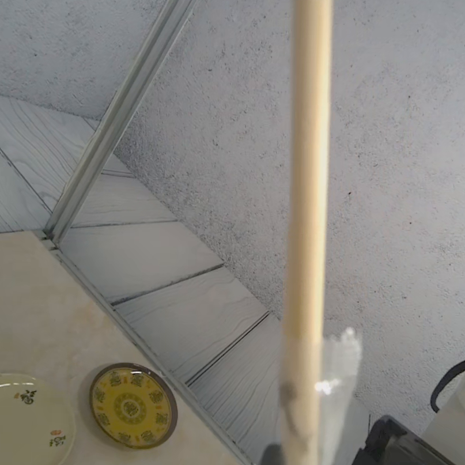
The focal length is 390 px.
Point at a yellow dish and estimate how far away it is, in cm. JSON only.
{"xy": [134, 406], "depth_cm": 63.0}
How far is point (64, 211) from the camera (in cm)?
79.5
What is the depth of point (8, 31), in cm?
53.4
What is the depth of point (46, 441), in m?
0.51
